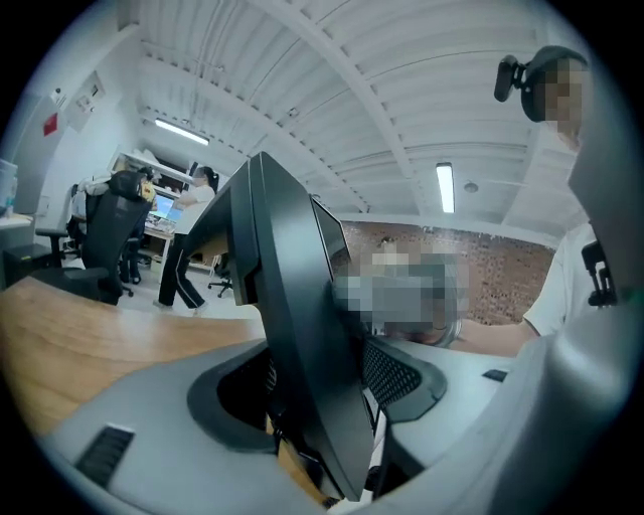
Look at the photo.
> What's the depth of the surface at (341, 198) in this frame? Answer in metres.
3.96 m
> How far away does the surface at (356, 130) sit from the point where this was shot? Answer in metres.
1.73 m
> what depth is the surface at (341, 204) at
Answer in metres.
4.37 m
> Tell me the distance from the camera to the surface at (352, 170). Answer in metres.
2.70 m
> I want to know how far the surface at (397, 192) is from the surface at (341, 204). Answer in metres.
1.82 m
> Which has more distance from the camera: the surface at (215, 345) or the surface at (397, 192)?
The surface at (397, 192)
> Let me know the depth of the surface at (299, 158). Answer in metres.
2.77 m
